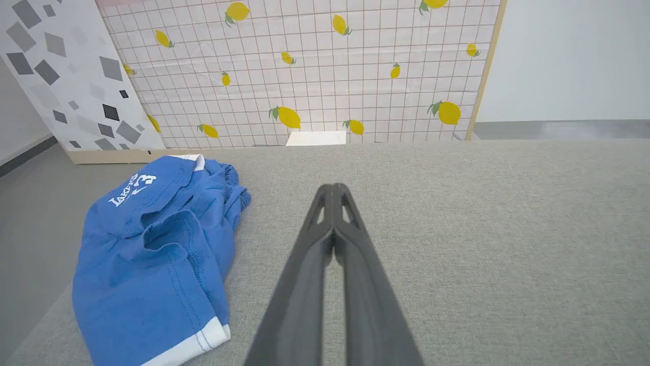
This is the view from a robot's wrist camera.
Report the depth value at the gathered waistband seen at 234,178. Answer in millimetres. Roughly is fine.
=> 363 mm.
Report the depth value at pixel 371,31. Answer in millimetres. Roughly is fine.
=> 760 mm.
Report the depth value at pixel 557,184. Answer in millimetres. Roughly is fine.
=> 312 mm.
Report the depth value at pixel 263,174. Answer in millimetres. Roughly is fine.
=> 393 mm.
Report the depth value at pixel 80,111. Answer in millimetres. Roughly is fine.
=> 1014 mm.
